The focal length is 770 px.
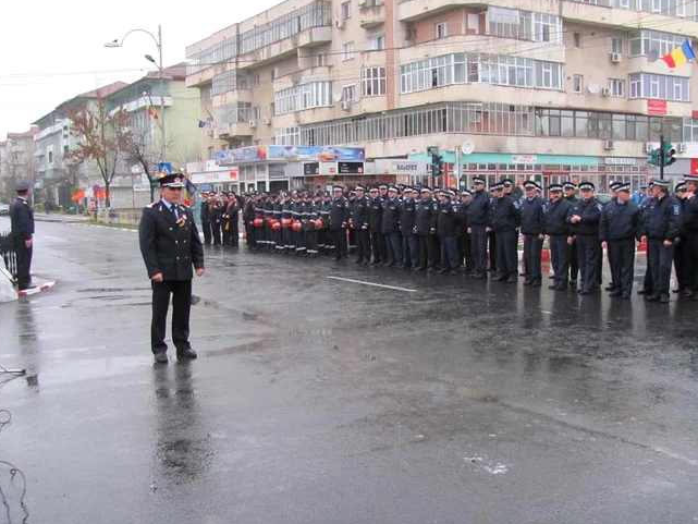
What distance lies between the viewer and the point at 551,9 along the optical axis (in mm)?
51755

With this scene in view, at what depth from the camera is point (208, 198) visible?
29785 millimetres

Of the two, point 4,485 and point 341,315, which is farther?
point 341,315

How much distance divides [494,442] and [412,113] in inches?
1871

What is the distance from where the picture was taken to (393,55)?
52.6m

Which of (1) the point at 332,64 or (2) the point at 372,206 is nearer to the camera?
(2) the point at 372,206

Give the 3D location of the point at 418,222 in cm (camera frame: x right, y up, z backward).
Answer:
(164, 92, -1800)

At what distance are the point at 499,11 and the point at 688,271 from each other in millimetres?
39666

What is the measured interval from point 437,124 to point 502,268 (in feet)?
115

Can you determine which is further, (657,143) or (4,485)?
(657,143)

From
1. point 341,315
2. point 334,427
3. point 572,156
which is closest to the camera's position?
point 334,427

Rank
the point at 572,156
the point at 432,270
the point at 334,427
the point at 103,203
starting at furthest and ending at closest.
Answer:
the point at 103,203 → the point at 572,156 → the point at 432,270 → the point at 334,427

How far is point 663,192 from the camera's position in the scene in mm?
13075

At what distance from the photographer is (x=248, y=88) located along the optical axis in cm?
7160

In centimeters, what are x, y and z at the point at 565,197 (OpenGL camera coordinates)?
(424, 126, -1495)

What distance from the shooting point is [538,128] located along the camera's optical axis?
5319 cm

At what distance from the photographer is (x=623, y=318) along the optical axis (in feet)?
36.9

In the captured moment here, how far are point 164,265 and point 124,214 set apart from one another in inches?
2042

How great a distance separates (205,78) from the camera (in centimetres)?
7757

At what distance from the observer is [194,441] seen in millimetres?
5986

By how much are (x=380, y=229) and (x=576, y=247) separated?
5.91 meters

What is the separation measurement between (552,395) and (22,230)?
38.6ft

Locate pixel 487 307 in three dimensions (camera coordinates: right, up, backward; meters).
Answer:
(2.24, -0.74, -12.43)
